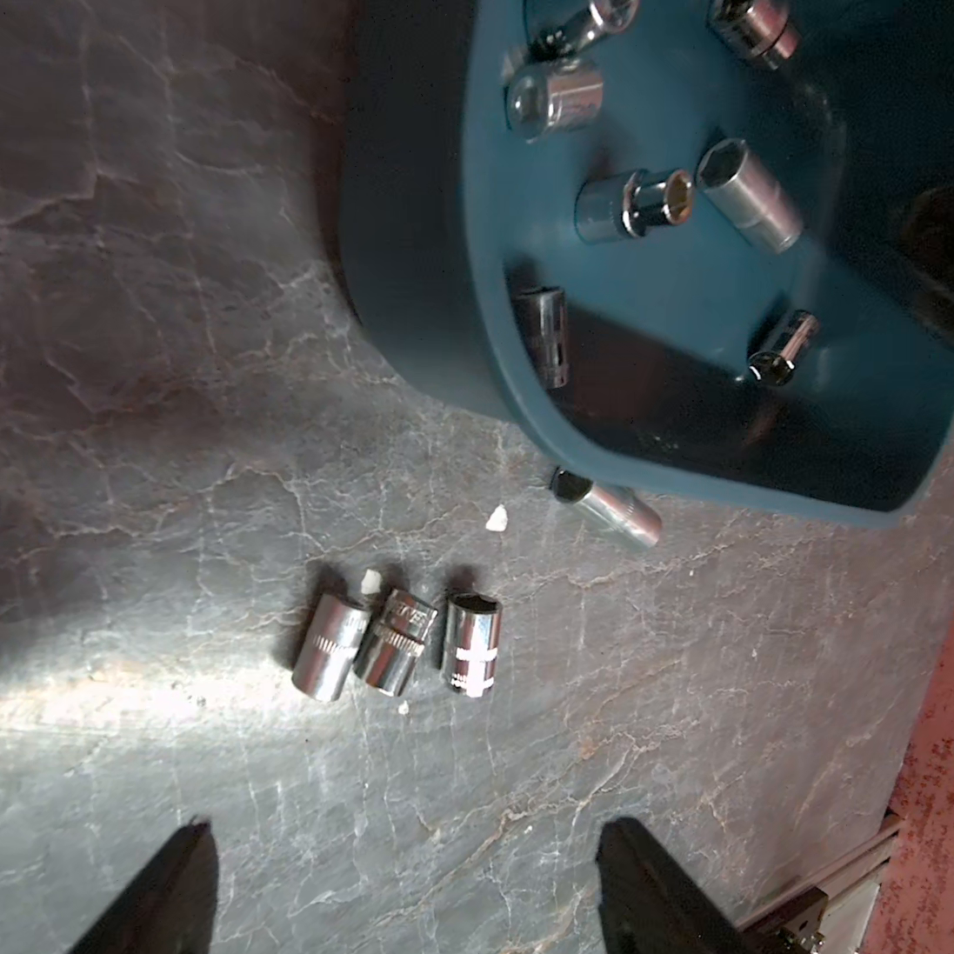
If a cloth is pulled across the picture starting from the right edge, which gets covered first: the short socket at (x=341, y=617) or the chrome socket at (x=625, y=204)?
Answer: The chrome socket.
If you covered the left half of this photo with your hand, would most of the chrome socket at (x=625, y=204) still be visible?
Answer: Yes.
